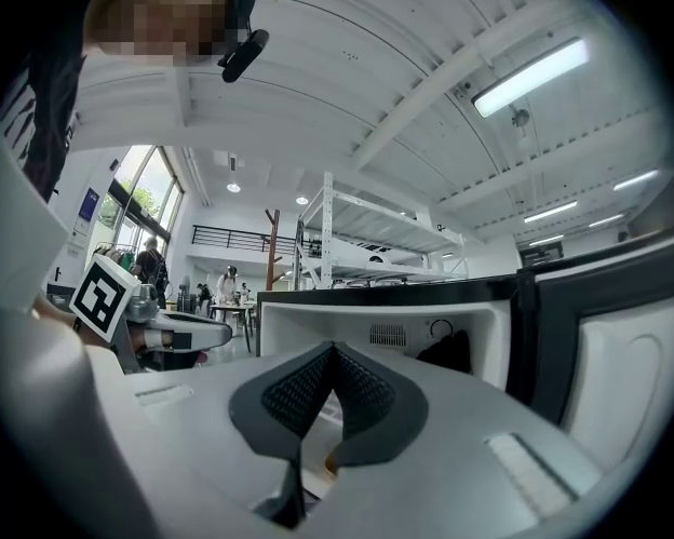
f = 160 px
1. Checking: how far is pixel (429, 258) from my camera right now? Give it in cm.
218.7 centimetres.
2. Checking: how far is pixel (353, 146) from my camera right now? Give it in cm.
159.2 centimetres.
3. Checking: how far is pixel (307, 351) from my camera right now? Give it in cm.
9.3 centimetres.
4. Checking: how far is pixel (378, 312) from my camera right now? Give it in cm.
17.5 centimetres.
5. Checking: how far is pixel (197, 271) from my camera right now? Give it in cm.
535.8 centimetres.
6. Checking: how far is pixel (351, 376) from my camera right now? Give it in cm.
8.6 centimetres.
